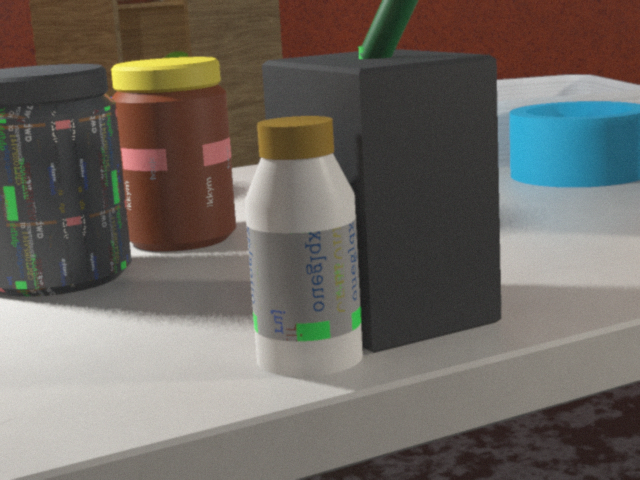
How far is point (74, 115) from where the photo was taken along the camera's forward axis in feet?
1.842

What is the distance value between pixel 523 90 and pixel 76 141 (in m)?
0.545

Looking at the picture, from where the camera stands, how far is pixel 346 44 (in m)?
3.768

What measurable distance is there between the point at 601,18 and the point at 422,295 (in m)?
3.781

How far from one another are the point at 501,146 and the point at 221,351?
0.441 m

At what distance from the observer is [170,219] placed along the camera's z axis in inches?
25.50

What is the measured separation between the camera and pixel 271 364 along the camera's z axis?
1.466 ft

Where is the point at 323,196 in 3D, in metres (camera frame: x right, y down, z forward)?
(0.001, -0.017, 0.428)

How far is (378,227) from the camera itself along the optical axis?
0.452 meters

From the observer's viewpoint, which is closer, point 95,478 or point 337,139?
point 95,478

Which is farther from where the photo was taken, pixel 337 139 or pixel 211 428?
pixel 337 139

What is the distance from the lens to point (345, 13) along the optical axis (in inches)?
147.39

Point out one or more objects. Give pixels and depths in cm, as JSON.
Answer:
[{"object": "jar", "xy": [175, 153], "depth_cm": 63.9}]

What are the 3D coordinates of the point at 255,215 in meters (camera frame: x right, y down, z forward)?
(-0.025, -0.010, 0.435)

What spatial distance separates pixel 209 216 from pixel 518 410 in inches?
10.16

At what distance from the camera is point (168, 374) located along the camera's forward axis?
0.454m

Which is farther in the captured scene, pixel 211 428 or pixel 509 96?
pixel 509 96

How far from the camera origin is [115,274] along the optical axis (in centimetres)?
59.6
